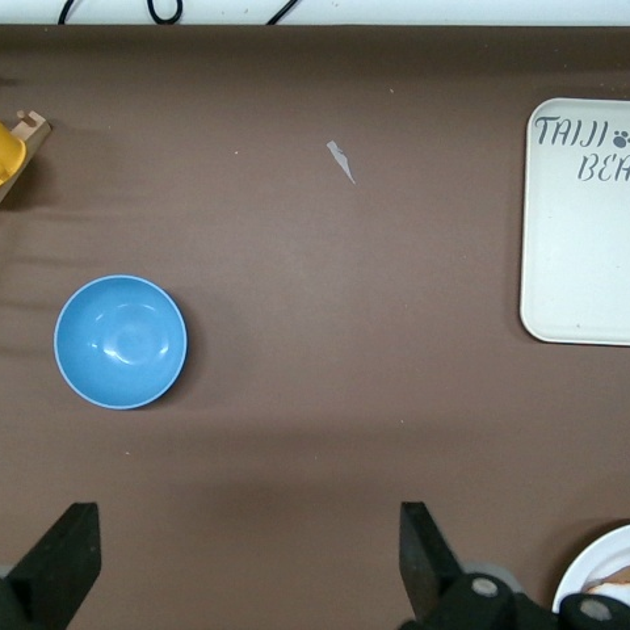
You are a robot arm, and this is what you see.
Operator: What's the blue bowl's width, in inches? Digits only.
Robot: 5.2
